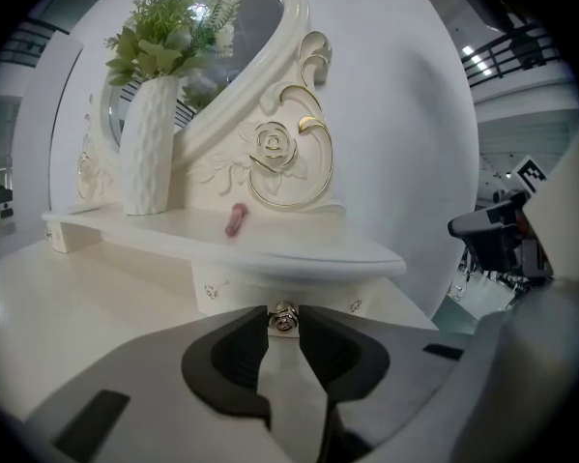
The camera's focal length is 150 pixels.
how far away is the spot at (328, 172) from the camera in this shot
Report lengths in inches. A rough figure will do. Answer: 8 in
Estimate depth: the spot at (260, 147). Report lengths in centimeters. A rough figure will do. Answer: 17 cm
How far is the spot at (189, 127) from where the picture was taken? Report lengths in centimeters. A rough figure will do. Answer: 16 cm
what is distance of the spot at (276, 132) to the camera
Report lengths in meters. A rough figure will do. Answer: 0.17 m
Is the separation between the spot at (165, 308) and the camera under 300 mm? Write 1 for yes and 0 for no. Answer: 1
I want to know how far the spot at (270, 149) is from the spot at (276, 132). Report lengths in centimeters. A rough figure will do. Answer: 3 cm
